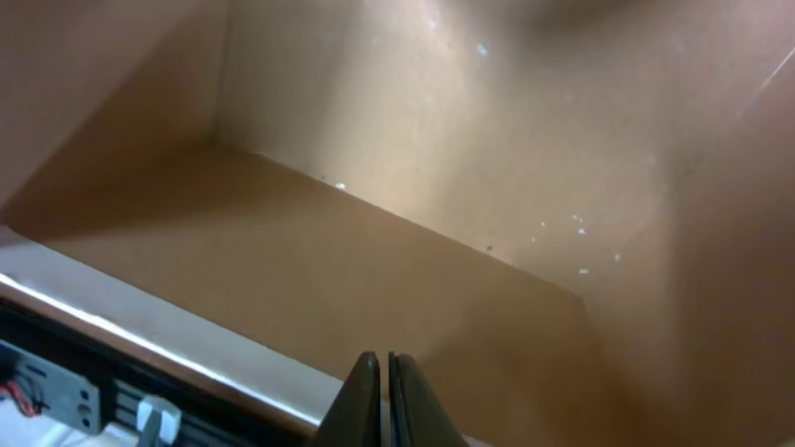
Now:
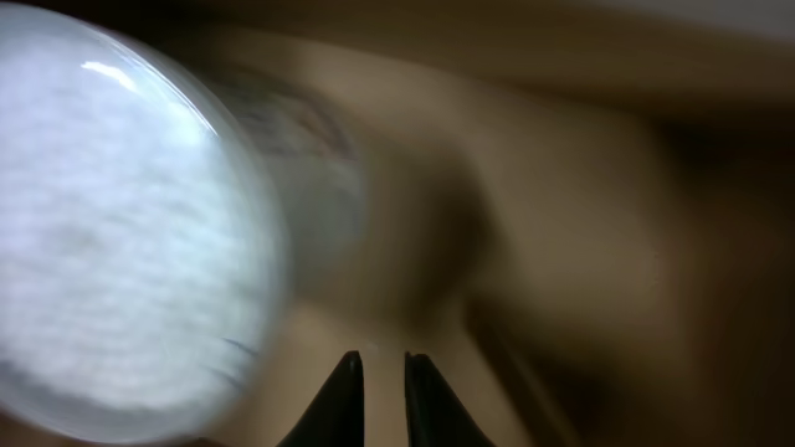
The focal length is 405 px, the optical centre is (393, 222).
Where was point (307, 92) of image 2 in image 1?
out of view
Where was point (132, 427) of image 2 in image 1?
out of view
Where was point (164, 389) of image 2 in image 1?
out of view
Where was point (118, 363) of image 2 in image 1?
out of view
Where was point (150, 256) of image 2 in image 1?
out of view
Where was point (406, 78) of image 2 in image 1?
out of view
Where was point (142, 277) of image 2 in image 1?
out of view
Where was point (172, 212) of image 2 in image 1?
out of view
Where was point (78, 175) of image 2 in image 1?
out of view
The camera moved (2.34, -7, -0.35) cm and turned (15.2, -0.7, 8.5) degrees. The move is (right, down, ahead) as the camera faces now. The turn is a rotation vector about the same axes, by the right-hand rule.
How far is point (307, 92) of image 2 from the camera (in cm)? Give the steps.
Match in image 1: out of view, so can't triangulate
Depth by eye ≈ 12.2 cm
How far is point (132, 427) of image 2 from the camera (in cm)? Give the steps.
Match in image 1: out of view, so can't triangulate
Depth by eye ≈ 8.4 cm
